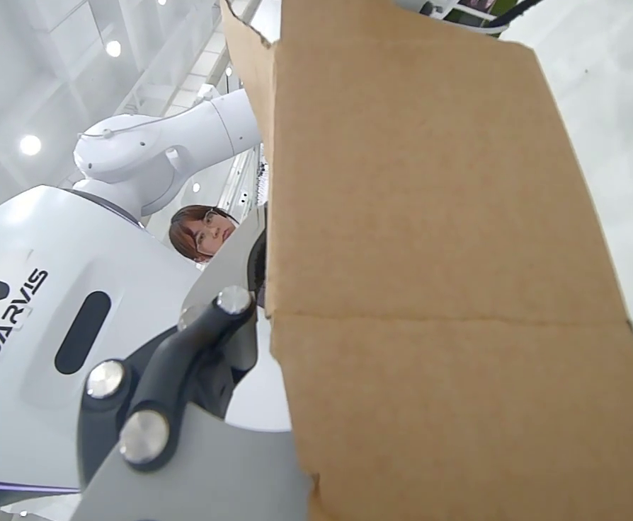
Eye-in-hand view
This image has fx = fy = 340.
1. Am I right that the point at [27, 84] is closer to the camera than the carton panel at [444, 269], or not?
no
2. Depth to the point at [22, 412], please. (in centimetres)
~24.4 centimetres
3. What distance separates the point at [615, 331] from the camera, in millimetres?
~78 millimetres
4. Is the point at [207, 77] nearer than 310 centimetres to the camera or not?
no
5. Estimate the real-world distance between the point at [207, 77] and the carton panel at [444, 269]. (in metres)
~6.644 metres
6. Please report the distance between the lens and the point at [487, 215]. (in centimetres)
~7.9 centimetres
